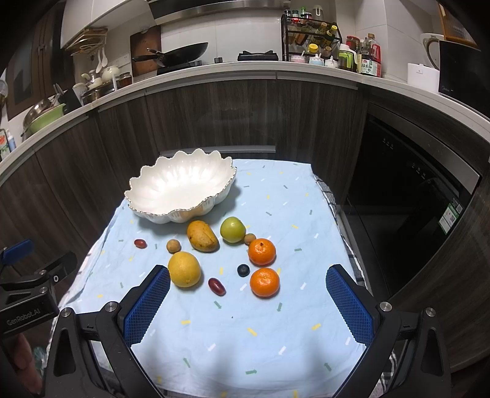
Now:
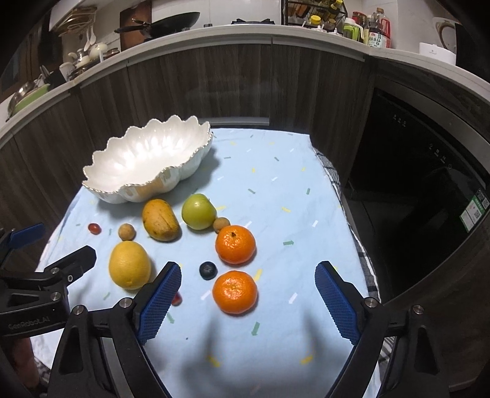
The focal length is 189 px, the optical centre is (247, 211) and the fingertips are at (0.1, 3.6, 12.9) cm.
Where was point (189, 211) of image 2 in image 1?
[227, 229]
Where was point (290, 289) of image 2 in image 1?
[301, 280]
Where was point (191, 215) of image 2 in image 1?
[228, 232]
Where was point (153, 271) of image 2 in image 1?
[201, 273]
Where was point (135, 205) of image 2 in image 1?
[177, 225]
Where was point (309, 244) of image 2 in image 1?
[312, 250]
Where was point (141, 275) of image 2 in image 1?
[196, 275]
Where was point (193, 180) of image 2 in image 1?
[222, 205]
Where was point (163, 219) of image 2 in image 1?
[206, 235]
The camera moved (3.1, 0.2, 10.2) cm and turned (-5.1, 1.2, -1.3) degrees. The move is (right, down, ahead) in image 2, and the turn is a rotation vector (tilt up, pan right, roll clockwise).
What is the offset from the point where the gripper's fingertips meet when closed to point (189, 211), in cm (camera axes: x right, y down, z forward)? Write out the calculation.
Same point in image 1: (227, 229)
Lens distortion: small
With the camera's turn undone = (227, 229) rotated by (5.1, -1.2, 1.3) degrees = (223, 212)
Shift in x = 223 - 189 = 34 px
Pixels from centre = 223 - 247 = -24 px
Depth = (focal length * move right - pixels from centre * move ahead) / shift = (189 * 3.1 - (-24) * 10.2) / 34 = (585.9 - (-244.8)) / 34 = 830.7 / 34 = 24.4 cm
Right of the camera ≈ -7.8 cm
Down from the camera ≈ 0.0 cm
From the fingertips = (right, down, depth) - fingertips = (-7.8, 0.0, 24.4) - (0.1, 3.6, 12.9) = (-7.9, -3.6, 11.5) cm
Between the fingers? no
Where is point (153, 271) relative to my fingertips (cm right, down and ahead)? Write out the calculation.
Same point in image 1: (201, 273)
Lens distortion: too large to triangulate
Depth by eye ≈ 21.1 cm
Right of the camera ≈ -12.1 cm
Down from the camera ≈ 7.7 cm
From the fingertips = (right, down, depth) - fingertips = (-12.1, 7.7, 21.1) - (0.1, 3.6, 12.9) = (-12.2, 4.1, 8.2) cm
Between the fingers? no
